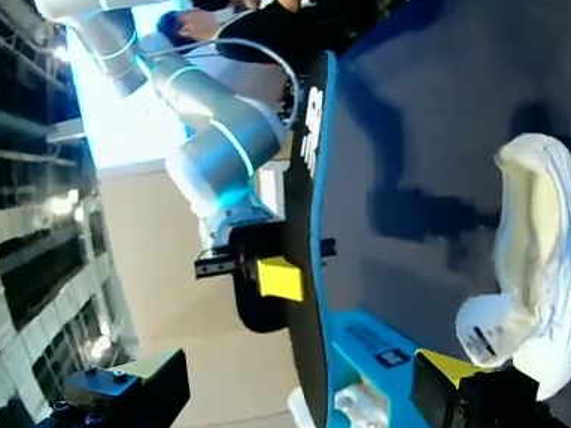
(1) which is deeper point <182, 203> or point <169, 33>
Options: point <182, 203> | point <169, 33>
Solution: point <182, 203>
(2) Verify: point <133, 134> has smaller depth from the camera than point <333, 209>.
Options: Yes | No
Solution: No
(3) What distance is point <449, 112> from the camera at?
Options: 16.3 inches | 8.7 inches
Solution: 16.3 inches
(4) Along the viewing direction, how far away is point <382, 64>?
Options: 45.5 inches | 93.9 inches | 193.6 inches | 22.1 inches
Solution: 22.1 inches
(5) How far is point <319, 105> from me, looking through this camera?
Options: 6.6 inches | 3.1 inches
Solution: 6.6 inches
